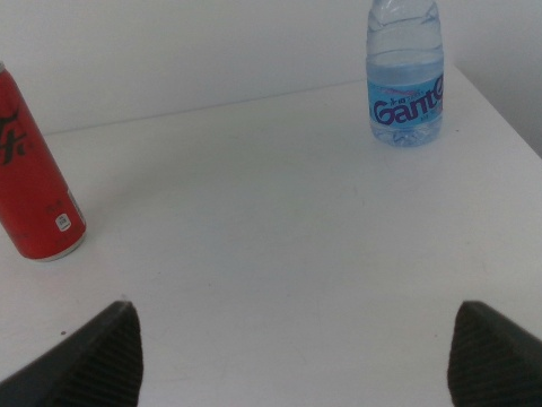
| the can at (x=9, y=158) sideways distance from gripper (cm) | 19.3 left |
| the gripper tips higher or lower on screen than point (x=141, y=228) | lower |
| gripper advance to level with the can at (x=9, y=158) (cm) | 25.3 |
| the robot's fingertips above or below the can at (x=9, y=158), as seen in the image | below |
